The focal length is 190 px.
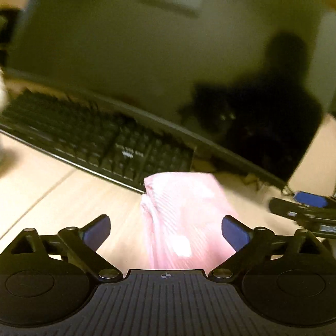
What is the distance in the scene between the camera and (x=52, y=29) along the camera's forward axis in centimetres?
27.0

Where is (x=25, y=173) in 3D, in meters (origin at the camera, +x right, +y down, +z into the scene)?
(-0.227, 0.008, 0.249)

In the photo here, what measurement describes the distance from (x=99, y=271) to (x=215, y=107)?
0.957 ft

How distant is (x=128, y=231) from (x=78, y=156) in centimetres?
15.1

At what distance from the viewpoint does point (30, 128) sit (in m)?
0.289

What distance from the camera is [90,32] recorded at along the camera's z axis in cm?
27.2

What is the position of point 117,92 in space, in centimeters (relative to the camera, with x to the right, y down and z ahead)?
(-8.8, -13.1, 31.5)

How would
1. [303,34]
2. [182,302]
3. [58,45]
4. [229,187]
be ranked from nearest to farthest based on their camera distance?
[182,302] → [303,34] → [58,45] → [229,187]

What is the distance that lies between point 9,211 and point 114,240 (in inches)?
5.98

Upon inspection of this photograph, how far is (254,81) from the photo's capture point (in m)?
0.268

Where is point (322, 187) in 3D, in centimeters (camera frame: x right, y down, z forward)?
(52.8, 6.6, 50.5)

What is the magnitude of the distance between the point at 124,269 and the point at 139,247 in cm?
4.1

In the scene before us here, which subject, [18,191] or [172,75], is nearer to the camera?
[18,191]

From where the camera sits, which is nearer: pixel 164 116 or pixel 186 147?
pixel 164 116

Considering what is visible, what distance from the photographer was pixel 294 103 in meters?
0.265

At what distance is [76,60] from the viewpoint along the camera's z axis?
11.73 inches

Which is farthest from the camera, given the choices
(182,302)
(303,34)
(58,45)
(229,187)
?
(229,187)

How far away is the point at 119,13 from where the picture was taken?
0.251 meters

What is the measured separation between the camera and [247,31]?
0.767ft

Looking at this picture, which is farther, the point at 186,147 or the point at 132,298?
the point at 186,147

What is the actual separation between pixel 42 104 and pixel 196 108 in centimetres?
31.0

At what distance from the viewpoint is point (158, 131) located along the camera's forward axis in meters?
0.380

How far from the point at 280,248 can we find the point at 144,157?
0.924 ft
